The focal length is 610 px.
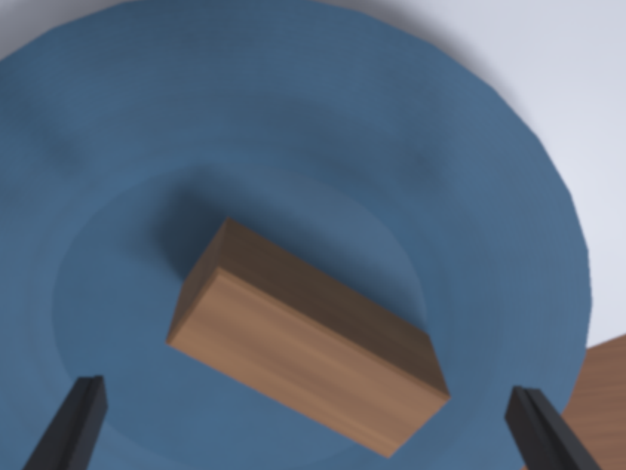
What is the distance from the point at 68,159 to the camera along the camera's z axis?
0.186m

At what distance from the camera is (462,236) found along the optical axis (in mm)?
204

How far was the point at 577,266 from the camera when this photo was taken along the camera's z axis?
20.3 cm

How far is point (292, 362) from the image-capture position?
185 millimetres

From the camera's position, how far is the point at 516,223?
0.198 meters

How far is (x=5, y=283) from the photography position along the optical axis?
0.676ft

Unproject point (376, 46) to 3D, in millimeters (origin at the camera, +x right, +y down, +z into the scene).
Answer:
(17, -51, 171)

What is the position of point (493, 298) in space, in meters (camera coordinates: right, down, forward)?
(0.061, 0.022, 0.214)

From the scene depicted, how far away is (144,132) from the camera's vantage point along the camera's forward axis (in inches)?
7.28

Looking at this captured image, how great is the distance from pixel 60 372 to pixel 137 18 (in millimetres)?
139

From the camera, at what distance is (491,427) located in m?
0.237

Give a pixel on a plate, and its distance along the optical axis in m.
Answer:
(128, 202), 0.200 m

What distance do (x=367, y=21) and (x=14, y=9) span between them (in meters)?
0.103

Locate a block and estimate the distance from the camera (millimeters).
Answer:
[307, 341], 182 millimeters
